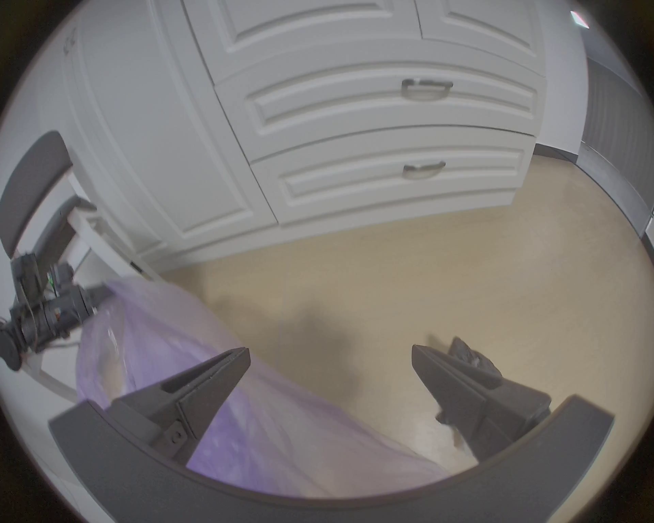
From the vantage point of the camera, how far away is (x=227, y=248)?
56.2 centimetres

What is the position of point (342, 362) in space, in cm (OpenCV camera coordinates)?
(3.0, 19.0, 30.5)

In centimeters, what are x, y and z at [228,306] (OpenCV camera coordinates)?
(-27.6, 12.5, 45.0)

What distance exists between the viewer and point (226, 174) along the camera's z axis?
0.361 m

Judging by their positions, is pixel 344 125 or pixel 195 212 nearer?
pixel 344 125

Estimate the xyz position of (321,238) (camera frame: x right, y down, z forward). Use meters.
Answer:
(-0.017, -0.072, 0.530)

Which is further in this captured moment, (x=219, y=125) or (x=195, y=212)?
(x=195, y=212)

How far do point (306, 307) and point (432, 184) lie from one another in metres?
0.445

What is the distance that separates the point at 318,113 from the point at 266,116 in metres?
0.102

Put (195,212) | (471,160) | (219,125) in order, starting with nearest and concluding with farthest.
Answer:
(219,125) → (471,160) → (195,212)

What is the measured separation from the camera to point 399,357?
28.5cm

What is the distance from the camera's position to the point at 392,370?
10.80 inches

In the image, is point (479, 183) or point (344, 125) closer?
point (344, 125)

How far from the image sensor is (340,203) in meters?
0.442

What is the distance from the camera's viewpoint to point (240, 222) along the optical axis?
1.552ft

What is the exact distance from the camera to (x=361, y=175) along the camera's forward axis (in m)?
0.386

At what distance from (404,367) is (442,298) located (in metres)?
0.164

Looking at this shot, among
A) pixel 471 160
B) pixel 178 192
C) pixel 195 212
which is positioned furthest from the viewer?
pixel 195 212

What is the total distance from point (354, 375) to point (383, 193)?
1.358ft

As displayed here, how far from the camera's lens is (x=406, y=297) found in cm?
35.4

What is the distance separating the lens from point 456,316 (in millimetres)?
298

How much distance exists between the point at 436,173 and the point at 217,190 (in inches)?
21.90

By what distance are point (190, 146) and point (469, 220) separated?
770 mm
